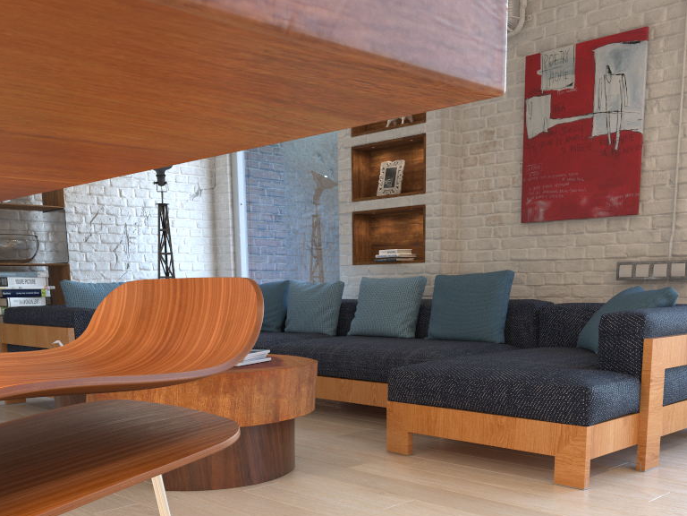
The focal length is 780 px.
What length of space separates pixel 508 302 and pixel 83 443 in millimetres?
3956

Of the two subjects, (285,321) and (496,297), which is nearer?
(496,297)

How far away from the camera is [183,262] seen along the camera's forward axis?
708cm

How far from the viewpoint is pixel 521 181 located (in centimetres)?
499

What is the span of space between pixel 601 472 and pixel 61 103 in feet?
9.88

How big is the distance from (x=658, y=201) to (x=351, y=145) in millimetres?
2248

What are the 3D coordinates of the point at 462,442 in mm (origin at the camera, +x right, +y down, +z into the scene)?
(571, 872, 3655)

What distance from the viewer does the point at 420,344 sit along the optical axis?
14.0ft

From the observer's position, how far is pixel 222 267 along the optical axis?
724cm

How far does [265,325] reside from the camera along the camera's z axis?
5795 mm

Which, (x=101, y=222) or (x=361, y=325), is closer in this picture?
(x=361, y=325)

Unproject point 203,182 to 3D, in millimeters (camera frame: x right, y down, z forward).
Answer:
(-1240, -644, 7269)

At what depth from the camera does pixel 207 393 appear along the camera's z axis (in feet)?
9.16

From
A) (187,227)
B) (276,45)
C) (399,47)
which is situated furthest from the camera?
(187,227)

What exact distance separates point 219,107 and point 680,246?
4.26 metres

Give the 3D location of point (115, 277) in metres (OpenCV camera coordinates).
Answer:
(-1.88, 0.16, 6.61)

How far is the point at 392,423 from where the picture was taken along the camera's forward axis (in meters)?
3.45

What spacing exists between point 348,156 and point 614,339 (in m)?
3.07

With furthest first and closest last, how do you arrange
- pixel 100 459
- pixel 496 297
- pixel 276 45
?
1. pixel 496 297
2. pixel 100 459
3. pixel 276 45

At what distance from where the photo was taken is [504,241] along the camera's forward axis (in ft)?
16.6

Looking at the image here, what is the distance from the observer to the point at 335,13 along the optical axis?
0.32 meters

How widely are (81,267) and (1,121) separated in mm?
6262

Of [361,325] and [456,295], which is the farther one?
[361,325]
